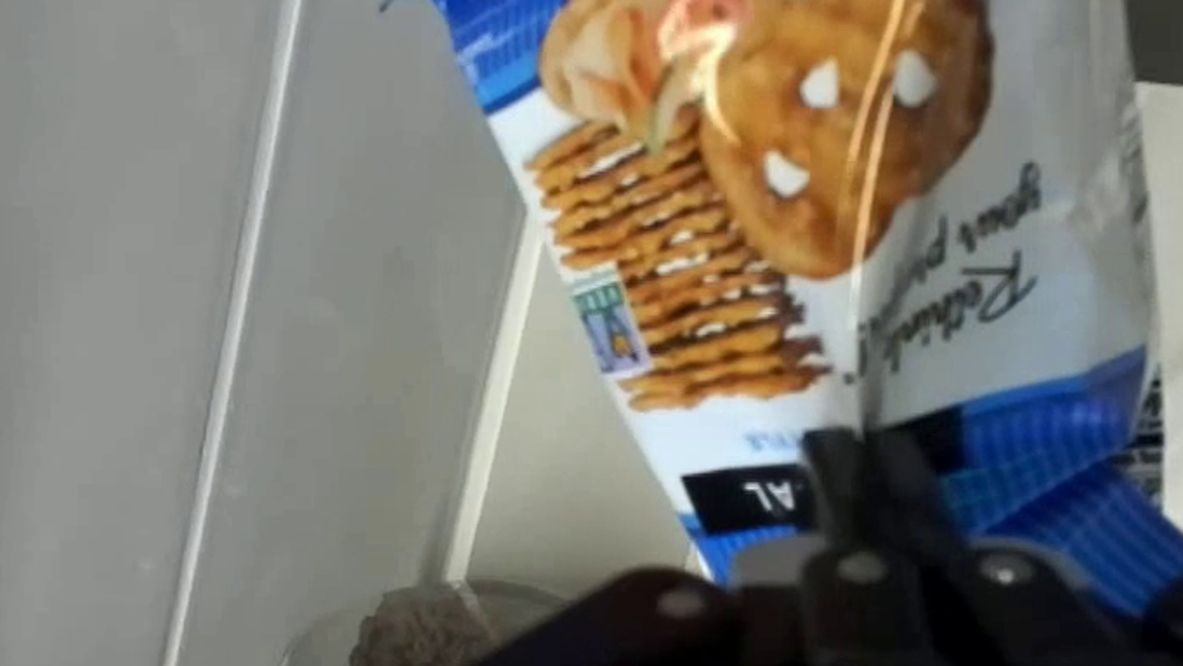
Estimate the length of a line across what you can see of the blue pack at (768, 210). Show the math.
Actual size ~ 7.2 cm
Endpoints: (551, 242), (1138, 158)
Apparent size = sqrt((1138 - 551)**2 + (242 - 158)**2) = 593 px
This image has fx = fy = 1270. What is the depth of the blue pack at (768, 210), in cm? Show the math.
Depth = focal length * actual size / apparent size = 1270 * 7.2 / 593 = 15.4 cm
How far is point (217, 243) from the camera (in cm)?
44.9
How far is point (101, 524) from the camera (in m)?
0.462
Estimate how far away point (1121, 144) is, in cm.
15.1
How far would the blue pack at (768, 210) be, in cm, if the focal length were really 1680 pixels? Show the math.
Depth = focal length * actual size / apparent size = 1680 * 7.2 / 593 = 20.4 cm
